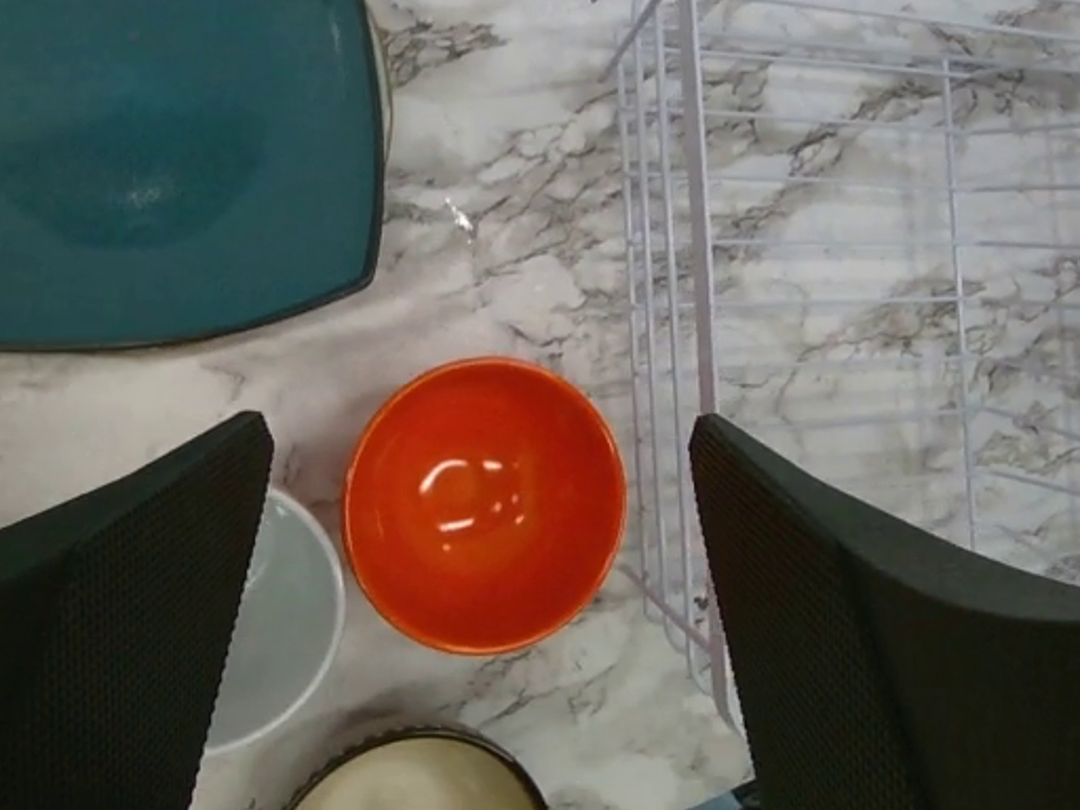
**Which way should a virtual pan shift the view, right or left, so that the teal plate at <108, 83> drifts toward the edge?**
right

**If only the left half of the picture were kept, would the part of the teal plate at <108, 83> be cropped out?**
no

